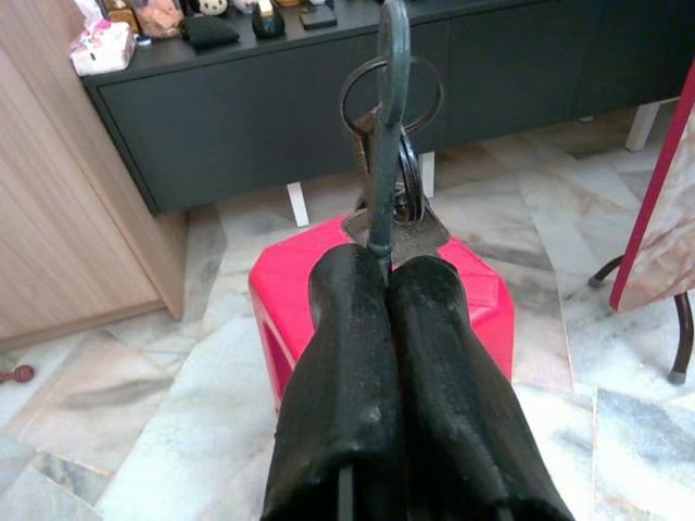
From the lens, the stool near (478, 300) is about 509 millimetres away.
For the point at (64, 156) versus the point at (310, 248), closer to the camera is the point at (310, 248).
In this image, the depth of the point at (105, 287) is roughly 997 millimetres.
